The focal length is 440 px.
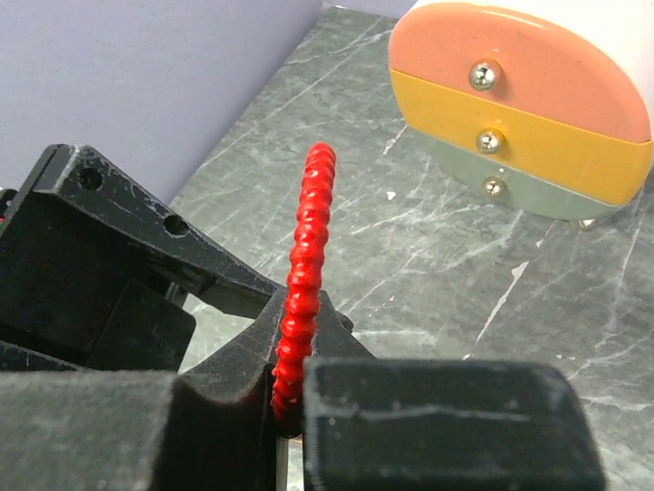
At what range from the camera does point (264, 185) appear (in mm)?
651

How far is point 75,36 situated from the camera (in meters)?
0.533

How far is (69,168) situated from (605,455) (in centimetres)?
44.0

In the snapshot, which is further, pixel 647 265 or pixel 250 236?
pixel 250 236

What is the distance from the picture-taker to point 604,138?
0.308 metres

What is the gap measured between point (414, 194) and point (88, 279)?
44.2 centimetres

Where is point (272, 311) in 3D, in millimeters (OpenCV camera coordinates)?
(-15, 18, 120)

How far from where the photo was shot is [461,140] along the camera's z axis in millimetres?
424

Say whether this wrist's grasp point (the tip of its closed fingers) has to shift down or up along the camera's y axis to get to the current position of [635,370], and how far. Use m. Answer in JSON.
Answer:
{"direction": "down", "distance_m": 0.092}

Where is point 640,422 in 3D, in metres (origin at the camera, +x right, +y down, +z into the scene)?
(0.263, 0.149, 0.372)

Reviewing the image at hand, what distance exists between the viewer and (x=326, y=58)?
71.7 cm

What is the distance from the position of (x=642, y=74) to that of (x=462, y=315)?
269 millimetres

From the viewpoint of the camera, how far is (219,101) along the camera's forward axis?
724mm

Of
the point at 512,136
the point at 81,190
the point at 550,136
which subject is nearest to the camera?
the point at 81,190

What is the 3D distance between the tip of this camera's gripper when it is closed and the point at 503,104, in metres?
0.276

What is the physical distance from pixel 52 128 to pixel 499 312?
22.85 inches

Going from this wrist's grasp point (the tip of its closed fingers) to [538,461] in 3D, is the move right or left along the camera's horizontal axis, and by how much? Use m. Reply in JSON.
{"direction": "right", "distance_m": 0.022}

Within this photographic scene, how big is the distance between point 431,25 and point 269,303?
288mm

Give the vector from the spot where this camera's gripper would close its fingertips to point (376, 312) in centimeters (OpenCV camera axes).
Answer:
(6.3, 5.7, 35.2)

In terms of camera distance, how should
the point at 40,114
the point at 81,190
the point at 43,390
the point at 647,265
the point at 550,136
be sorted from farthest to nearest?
1. the point at 40,114
2. the point at 647,265
3. the point at 550,136
4. the point at 81,190
5. the point at 43,390

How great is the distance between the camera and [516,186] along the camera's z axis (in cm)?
43.3

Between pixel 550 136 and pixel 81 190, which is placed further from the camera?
pixel 550 136

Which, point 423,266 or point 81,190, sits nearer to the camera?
point 81,190

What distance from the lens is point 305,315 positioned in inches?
3.54

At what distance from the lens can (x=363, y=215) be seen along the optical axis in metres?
0.563

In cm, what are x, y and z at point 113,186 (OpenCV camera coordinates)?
(-7.3, -2.0, 15.0)

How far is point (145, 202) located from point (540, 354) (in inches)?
15.52
